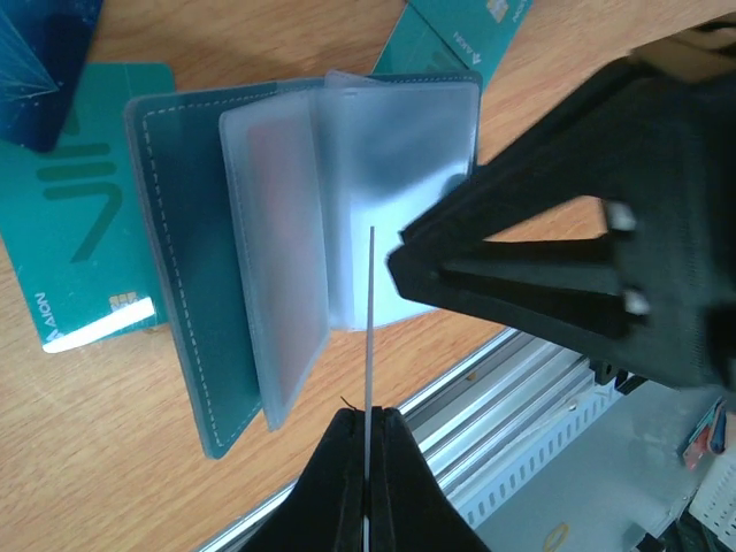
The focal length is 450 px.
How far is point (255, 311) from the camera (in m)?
0.119
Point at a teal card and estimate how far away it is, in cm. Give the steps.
Pixel: (82, 231)
Endpoints: (87, 64), (87, 343)
Span in pixels = 343 - 64 = 279 px
Physical span ~ 8.7 cm
Distance from the camera = focal length * physical span / span in pixels = 450 * 8.7 / 279 = 14.0 cm
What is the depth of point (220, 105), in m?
0.109
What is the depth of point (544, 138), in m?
0.122
